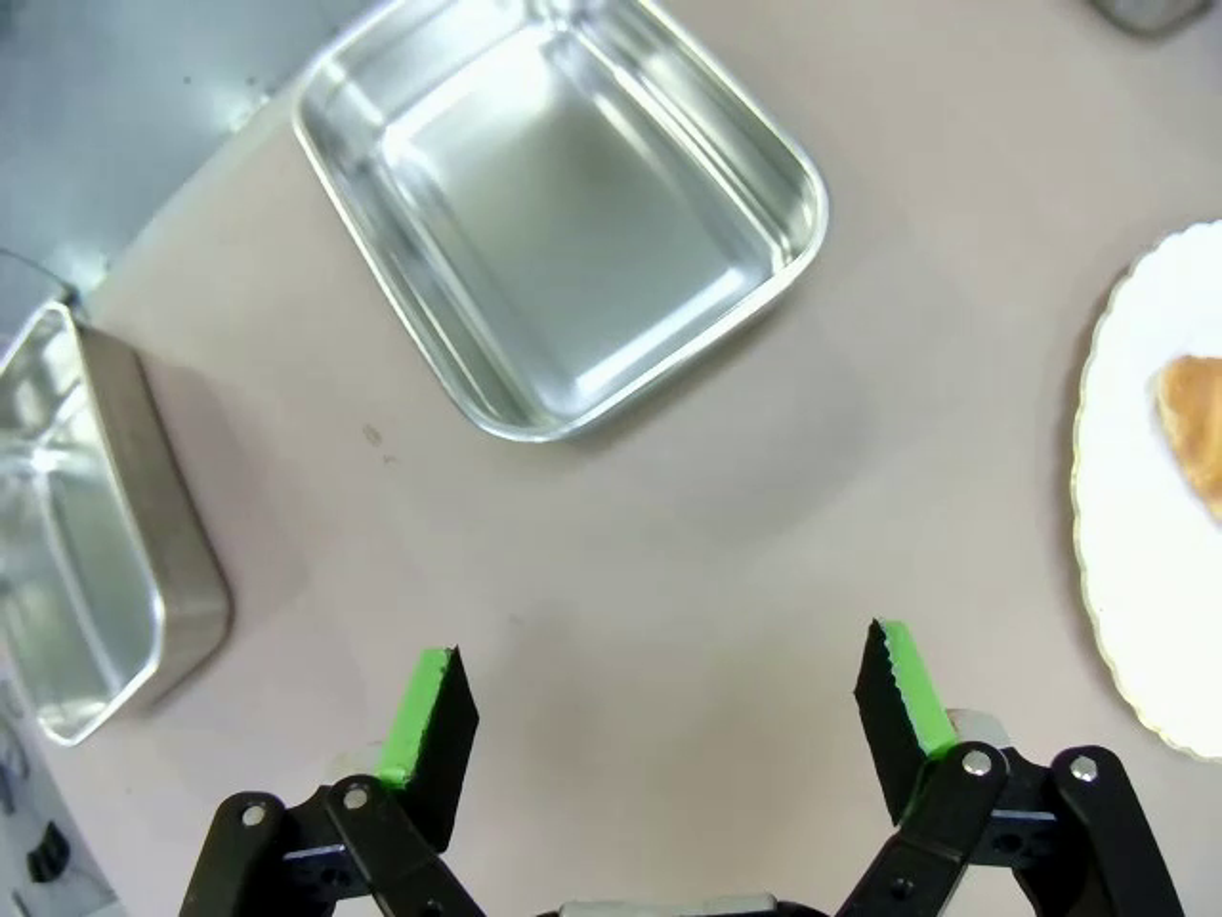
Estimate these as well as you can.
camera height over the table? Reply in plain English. The camera is at 0.241 meters.
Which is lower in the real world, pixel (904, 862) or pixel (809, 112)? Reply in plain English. Pixel (809, 112) is lower.
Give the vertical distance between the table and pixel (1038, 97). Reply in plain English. It's 0.000 meters up.
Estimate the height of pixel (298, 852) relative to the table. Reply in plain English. It's 0.161 meters up.
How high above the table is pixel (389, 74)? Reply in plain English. Its height is 0.032 meters.
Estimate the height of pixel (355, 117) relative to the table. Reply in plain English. Its height is 0.031 meters.
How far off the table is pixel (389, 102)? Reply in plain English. It's 0.022 meters up.
